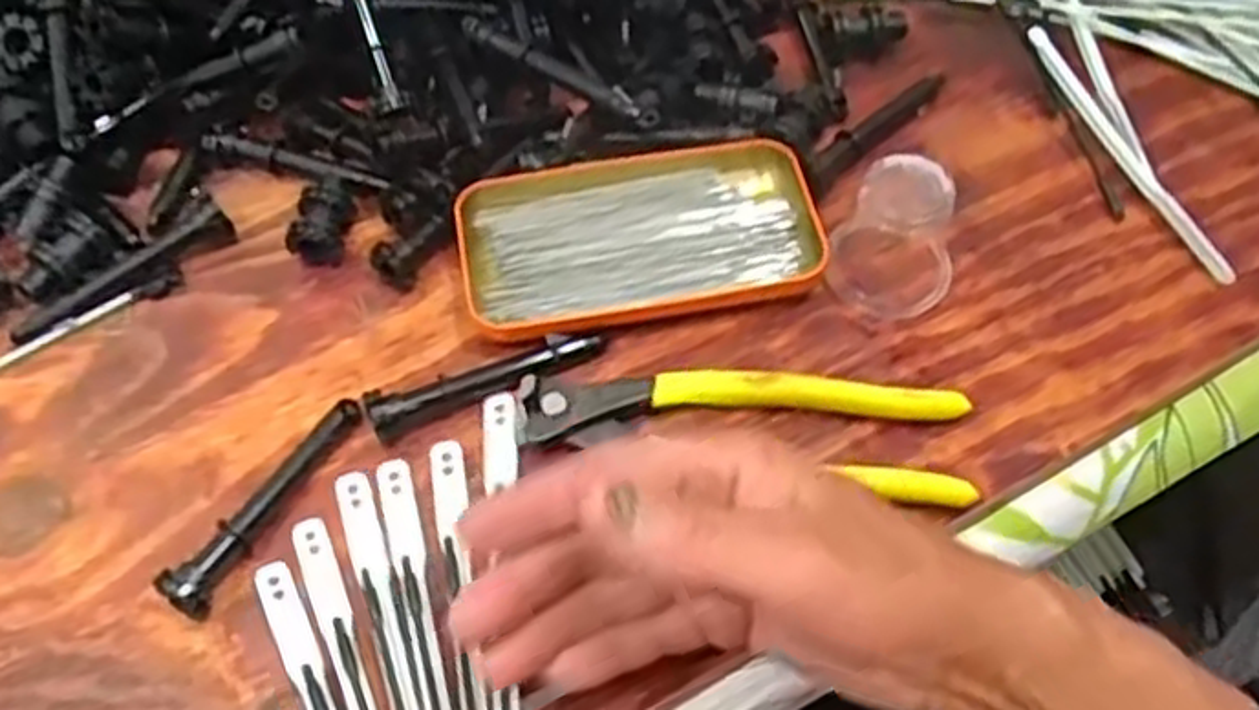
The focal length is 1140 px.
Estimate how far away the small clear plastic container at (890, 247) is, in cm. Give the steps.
Opposite edges: (892, 154), (892, 321)
Physical size ≈ 6.7 cm
Size in the image = 321 − 154 = 167 px
Depth = focal length × physical size / size in the image = 1140 × 6.7 / 167 = 45.7 cm
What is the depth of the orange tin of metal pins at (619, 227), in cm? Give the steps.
Opposite edges: (460, 265), (817, 210)
Physical size ≈ 15.1 cm
Size in the image = √((817 − 460)² + (265 − 210)²) = 361 px
Depth = focal length × physical size / size in the image = 1140 × 15.1 / 361 = 47.7 cm
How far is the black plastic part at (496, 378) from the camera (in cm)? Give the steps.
Opposite edges: (369, 420), (602, 351)
Physical size ≈ 9.3 cm
Size in the image = √((602 − 369)² + (420 − 351)²) = 243 px
Depth = focal length × physical size / size in the image = 1140 × 9.3 / 243 = 43.6 cm
